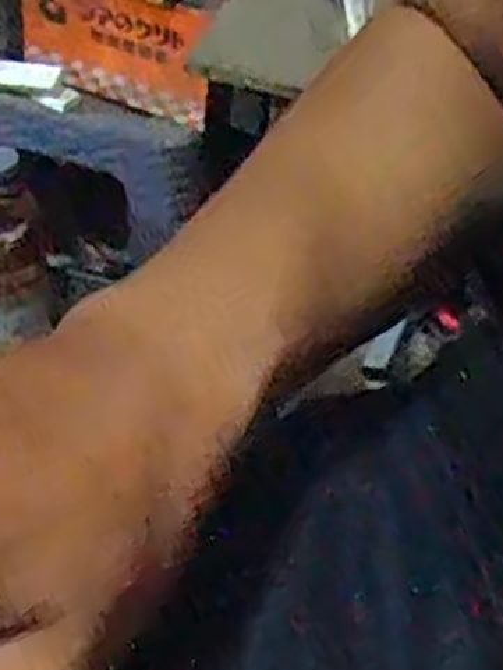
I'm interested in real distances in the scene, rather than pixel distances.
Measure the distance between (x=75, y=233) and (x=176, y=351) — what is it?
679mm

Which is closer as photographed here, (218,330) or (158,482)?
(158,482)

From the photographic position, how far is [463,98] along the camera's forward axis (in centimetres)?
35.7

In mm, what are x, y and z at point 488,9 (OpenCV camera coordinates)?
(79, -109, 352)

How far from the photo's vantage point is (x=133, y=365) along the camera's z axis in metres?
0.242

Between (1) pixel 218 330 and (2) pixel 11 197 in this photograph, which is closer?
(1) pixel 218 330

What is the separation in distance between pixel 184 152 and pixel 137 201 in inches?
2.40

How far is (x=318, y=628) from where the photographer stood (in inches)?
11.82

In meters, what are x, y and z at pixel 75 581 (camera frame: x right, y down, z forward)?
(-0.034, 0.047, 0.203)

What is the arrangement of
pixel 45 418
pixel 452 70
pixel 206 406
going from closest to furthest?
pixel 45 418, pixel 206 406, pixel 452 70

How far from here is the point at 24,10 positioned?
0.858 meters

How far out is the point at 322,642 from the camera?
0.983ft

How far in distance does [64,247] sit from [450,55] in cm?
60.3

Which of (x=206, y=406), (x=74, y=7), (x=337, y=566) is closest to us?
(x=206, y=406)

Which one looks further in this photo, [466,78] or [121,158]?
[121,158]

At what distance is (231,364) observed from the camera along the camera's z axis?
25.6 cm

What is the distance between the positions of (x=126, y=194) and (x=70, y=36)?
0.143 m

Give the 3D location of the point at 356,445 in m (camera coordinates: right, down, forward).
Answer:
(0.031, 0.033, 0.326)

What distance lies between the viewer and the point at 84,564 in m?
0.204

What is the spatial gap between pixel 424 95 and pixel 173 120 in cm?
55.2

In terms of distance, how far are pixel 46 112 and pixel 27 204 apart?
0.082 metres

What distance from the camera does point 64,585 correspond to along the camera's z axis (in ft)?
0.661

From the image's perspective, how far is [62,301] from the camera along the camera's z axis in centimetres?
94.0
